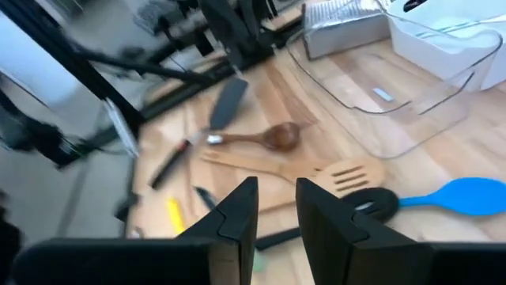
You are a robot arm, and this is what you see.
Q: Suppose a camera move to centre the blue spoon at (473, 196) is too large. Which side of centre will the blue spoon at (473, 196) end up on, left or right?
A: Left
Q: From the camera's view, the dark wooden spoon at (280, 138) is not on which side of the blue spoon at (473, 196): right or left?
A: Right
